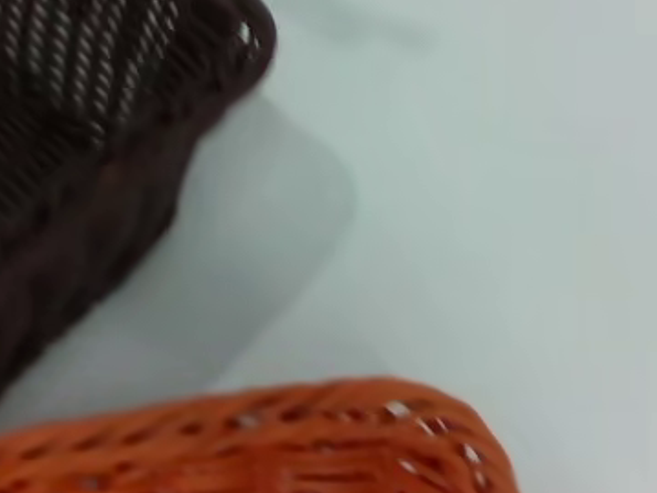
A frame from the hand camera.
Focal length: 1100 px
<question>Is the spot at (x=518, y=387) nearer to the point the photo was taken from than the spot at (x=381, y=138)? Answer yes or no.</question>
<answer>Yes.</answer>
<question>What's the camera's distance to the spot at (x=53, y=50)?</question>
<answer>~417 mm.</answer>
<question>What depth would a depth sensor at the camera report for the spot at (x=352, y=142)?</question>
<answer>~448 mm.</answer>
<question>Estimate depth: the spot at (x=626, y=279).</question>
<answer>~418 mm.</answer>
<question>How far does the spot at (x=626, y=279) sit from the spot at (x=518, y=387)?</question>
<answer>~67 mm.</answer>
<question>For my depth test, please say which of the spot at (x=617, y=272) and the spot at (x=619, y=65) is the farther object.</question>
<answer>The spot at (x=619, y=65).</answer>
